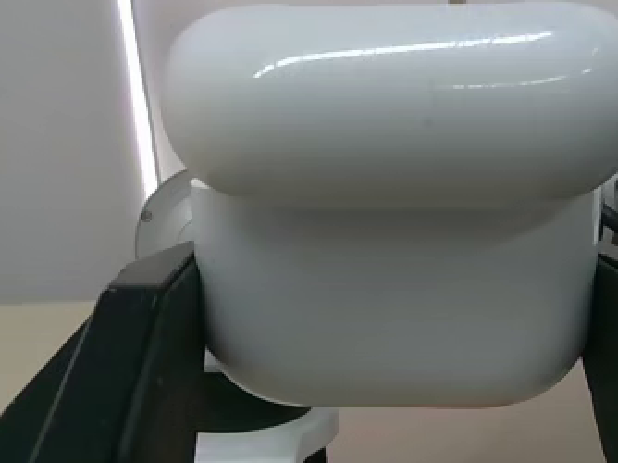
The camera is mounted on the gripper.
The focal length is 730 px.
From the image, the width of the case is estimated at 48 mm.
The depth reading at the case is 88 mm.
